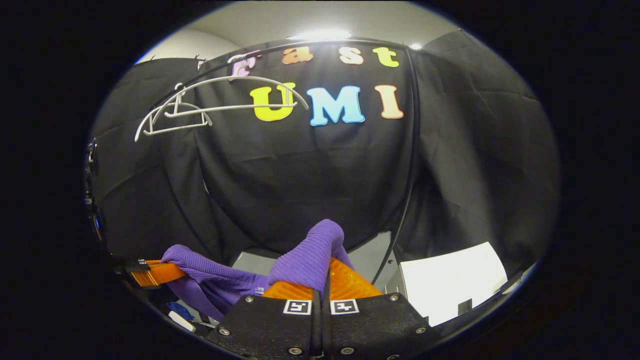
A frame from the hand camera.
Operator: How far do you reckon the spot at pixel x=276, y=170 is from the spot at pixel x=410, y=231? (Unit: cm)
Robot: 122.4
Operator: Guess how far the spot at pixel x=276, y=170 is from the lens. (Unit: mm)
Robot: 1121
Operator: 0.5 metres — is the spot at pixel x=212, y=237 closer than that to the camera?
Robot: No.
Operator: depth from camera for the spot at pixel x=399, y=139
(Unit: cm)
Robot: 108.2
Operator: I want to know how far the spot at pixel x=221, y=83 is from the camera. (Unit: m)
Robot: 0.891
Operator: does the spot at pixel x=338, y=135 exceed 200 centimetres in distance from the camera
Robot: No.
